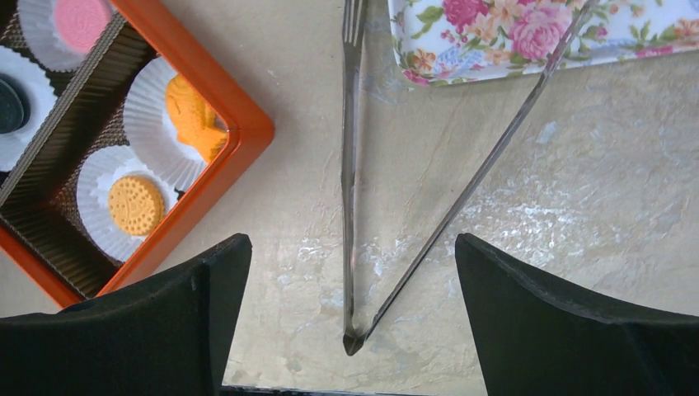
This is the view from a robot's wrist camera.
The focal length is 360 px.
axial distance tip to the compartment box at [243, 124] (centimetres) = 9.3
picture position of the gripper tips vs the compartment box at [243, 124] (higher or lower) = lower
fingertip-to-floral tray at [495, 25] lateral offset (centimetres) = 8.8 to the right
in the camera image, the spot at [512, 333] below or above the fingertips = below
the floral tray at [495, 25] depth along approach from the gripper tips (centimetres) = 14.3
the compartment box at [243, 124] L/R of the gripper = left
